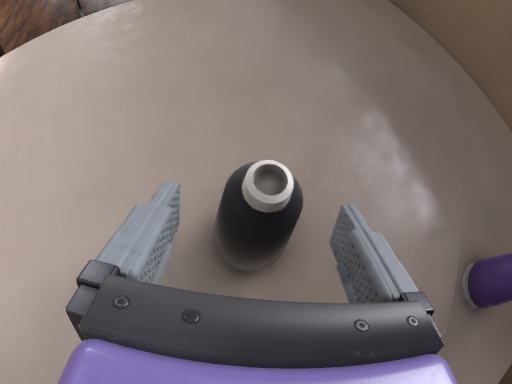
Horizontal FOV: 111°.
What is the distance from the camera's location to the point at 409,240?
25.9 centimetres

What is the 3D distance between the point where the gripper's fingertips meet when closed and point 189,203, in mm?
116

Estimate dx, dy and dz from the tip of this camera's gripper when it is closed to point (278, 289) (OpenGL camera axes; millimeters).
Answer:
(18, -74, -72)

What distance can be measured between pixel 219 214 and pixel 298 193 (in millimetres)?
54

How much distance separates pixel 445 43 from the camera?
21.66 inches

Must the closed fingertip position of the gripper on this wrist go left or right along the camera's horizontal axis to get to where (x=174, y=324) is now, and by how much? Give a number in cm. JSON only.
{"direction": "left", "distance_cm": 2.0}

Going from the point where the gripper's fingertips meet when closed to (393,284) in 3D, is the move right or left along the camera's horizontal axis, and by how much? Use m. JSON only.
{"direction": "right", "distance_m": 0.052}

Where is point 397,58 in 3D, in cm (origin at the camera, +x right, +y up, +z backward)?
(27.3, 25.7, -41.2)

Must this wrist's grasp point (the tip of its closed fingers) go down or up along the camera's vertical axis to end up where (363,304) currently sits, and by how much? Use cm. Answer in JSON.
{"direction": "down", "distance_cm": 1.9}

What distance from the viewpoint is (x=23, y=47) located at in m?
0.34

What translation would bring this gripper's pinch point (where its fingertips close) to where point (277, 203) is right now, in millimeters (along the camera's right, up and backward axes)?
(9, 8, 22)

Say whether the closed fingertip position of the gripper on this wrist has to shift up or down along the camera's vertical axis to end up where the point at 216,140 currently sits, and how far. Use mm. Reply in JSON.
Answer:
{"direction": "up", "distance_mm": 69}

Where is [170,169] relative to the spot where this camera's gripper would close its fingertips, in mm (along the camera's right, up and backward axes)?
(-90, 36, -108)

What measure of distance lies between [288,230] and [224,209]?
3.9 centimetres

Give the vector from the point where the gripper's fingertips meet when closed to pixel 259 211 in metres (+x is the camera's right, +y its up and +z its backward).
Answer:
(0.000, 0.003, 0.015)

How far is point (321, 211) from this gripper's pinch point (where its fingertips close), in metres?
0.13

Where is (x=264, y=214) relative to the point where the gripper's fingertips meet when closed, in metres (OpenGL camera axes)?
(0.003, 0.001, 0.015)

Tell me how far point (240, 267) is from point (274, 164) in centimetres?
10.7

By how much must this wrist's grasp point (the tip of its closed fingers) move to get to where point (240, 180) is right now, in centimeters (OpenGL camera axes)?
(-1.1, 2.0, 0.7)

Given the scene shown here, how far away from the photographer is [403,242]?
25.7 cm
